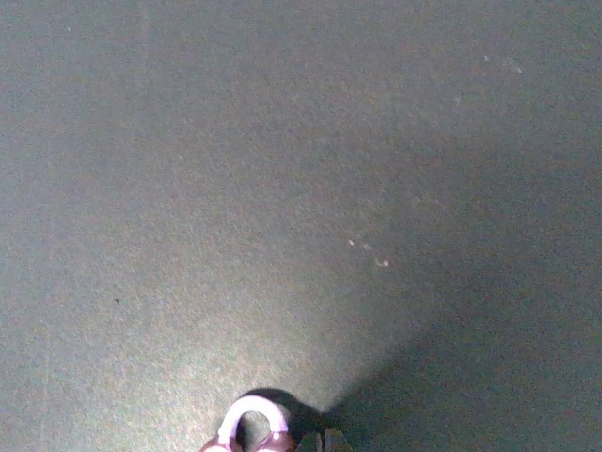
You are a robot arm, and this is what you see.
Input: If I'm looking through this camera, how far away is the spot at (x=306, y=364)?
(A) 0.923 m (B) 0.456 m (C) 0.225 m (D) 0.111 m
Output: (D) 0.111 m
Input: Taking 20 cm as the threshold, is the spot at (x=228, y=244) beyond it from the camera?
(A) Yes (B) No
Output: (B) No
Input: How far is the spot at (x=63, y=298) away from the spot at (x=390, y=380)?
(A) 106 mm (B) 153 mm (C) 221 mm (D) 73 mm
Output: (A) 106 mm
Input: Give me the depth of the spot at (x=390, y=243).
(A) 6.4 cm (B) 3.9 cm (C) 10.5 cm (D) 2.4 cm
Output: (C) 10.5 cm
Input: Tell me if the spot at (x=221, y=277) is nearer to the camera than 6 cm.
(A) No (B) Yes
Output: (A) No
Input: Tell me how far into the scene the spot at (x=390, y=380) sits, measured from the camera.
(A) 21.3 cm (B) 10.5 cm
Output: (B) 10.5 cm
